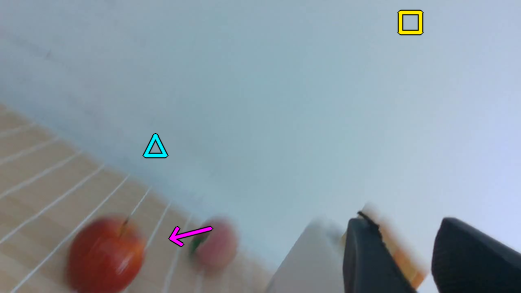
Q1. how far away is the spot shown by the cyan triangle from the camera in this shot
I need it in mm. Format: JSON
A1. {"result_mm": 631}

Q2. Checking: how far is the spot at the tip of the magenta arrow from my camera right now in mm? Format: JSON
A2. {"result_mm": 573}

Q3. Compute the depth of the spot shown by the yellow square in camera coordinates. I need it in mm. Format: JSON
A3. {"result_mm": 575}

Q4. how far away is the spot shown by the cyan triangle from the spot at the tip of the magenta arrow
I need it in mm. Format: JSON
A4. {"result_mm": 162}

